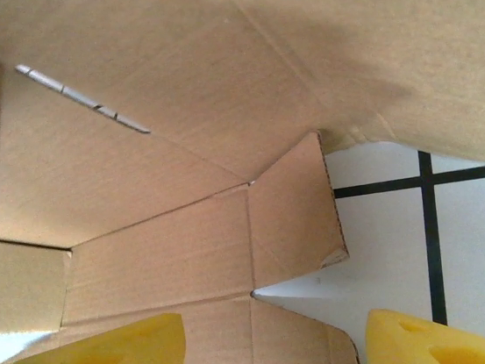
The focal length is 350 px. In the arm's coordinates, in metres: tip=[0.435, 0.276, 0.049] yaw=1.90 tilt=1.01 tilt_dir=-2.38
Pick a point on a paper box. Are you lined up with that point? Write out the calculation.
Paper box: at (160, 164)
Spot straight below the gripper: (328, 335)
Offset right in the image ≈ -0.045 m
Offset up in the image ≈ 0.062 m
Image right, in the arm's axes = (cos(yaw), sin(yaw)) = (cos(1.90), sin(1.90)) = (-0.323, 0.946)
Image up, in the arm's axes = (-sin(yaw), cos(yaw)) = (-0.946, -0.323)
Move = offset right × image right + offset up × image up = -0.045 × (-0.323, 0.946) + 0.062 × (-0.946, -0.323) = (-0.044, -0.063) m
New position = tip + move = (0.435, 0.276) + (-0.044, -0.063) = (0.391, 0.213) m
Length of the move = √((-0.044)² + (-0.063)²) = 0.077 m
Lined up (within 0.02 m)? 0.077 ≥ 0.02, so no
